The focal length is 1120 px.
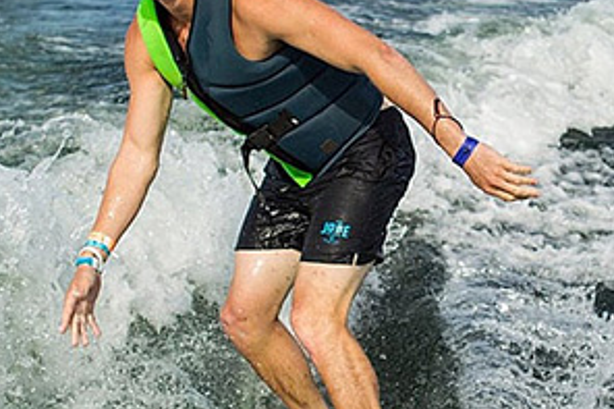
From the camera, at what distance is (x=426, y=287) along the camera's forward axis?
6.93 meters

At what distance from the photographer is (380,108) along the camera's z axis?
4228mm

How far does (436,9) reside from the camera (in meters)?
15.6

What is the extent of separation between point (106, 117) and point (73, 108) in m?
0.59

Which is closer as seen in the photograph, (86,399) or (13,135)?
(86,399)

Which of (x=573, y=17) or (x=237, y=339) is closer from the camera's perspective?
(x=237, y=339)

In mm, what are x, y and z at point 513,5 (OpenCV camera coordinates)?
(3012, -2918, 16223)

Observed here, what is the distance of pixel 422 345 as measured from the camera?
6148mm

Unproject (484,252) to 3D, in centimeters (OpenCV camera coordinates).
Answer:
(119, 32, 749)

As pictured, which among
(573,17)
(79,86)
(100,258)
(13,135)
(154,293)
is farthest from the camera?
(573,17)

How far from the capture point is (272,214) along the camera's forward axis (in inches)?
170

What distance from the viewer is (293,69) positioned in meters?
3.95

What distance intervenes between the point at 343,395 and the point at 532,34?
9.99 metres

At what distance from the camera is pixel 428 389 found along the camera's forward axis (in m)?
5.68

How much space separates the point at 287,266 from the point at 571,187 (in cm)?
510

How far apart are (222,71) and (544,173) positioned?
5.86 m

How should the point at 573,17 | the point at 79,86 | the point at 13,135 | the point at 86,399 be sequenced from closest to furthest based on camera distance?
the point at 86,399 < the point at 13,135 < the point at 79,86 < the point at 573,17

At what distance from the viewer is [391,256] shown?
24.4 ft

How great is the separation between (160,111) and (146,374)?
6.04 feet

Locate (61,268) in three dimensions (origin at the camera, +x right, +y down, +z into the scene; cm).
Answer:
(-126, 33, 601)

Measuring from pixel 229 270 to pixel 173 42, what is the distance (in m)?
3.18

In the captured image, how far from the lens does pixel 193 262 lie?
6863 mm

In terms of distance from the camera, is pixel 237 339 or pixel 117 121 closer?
pixel 237 339
